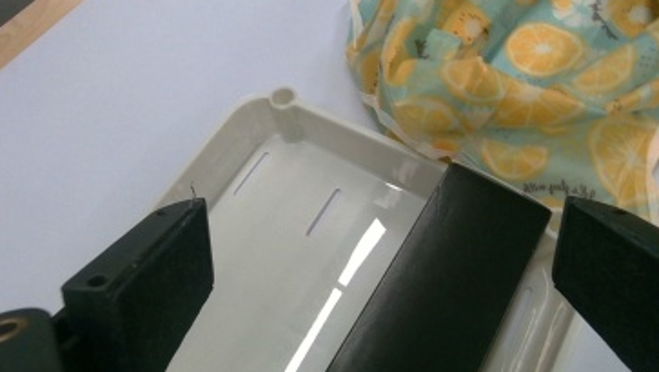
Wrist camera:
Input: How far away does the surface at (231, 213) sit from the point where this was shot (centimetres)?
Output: 24.2 cm
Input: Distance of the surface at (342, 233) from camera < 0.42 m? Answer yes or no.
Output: yes
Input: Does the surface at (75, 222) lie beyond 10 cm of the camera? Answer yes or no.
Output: yes
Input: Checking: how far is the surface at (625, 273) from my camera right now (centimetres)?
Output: 7.3 cm
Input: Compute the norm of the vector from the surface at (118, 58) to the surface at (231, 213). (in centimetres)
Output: 17.6 cm
